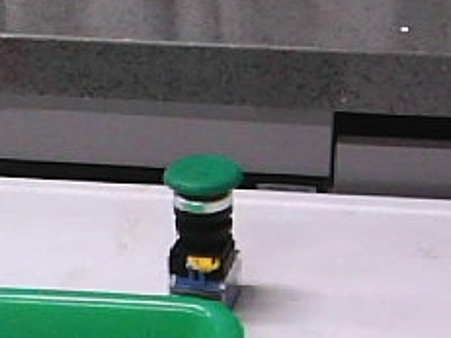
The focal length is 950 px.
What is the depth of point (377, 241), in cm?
55.1
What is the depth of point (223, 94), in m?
0.59
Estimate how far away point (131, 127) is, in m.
0.61
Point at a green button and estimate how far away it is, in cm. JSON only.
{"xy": [207, 174], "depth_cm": 45.5}
